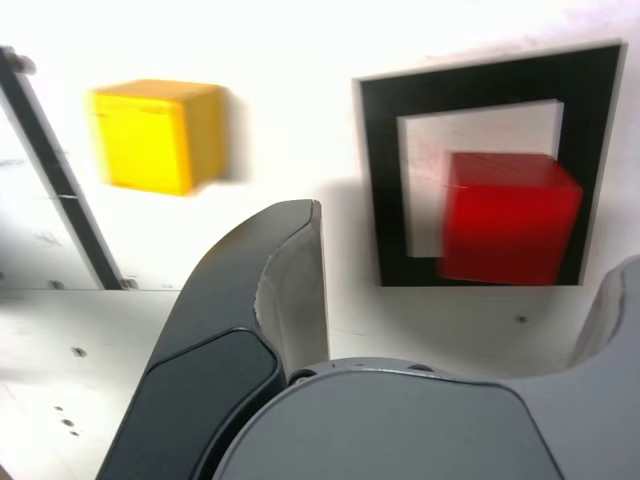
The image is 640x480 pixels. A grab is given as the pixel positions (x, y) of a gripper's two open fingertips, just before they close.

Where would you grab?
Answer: [[180, 46], [195, 198]]

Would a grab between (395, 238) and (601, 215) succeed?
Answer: Yes

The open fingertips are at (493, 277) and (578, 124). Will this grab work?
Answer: Yes

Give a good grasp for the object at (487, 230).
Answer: [[422, 256], [588, 149]]

